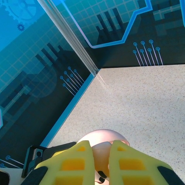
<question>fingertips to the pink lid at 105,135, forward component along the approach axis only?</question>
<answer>The pink lid at 105,135: 2.2 centimetres.</answer>
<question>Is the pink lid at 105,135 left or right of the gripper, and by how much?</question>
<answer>About 0.3 centimetres to the right.</answer>
